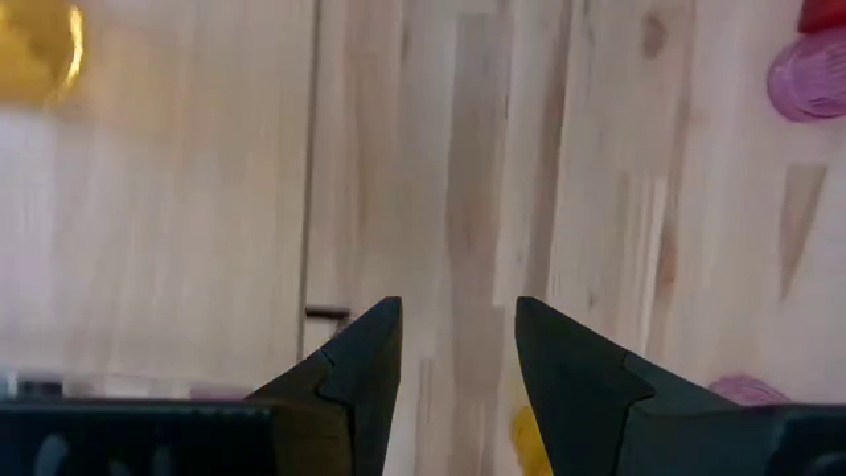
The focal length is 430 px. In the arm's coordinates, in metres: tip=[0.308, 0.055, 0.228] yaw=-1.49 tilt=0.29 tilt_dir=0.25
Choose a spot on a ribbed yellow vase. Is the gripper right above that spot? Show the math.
Ribbed yellow vase: at (42, 48)
Going straight down, the gripper lands at: (454, 246)
Error right in the picture ≈ -0.175 m
Error up in the picture ≈ 0.095 m
Picture right, in the arm's axes = (cos(yaw), sin(yaw)) = (cos(-1.49), sin(-1.49)) = (0.081, -0.997)
Picture up, in the arm's axes = (-sin(yaw), cos(yaw)) = (0.997, 0.081)
Move = error right × picture right + error up × picture up = -0.175 × (0.081, -0.997) + 0.095 × (0.997, 0.081) = (0.081, 0.182) m
Target = tip + move = (0.308, 0.055) + (0.081, 0.182) = (0.389, 0.237) m
Length of the move = √(0.081² + 0.182²) = 0.199 m
Lined up (within 0.02 m)? 0.199 ≥ 0.02, so no
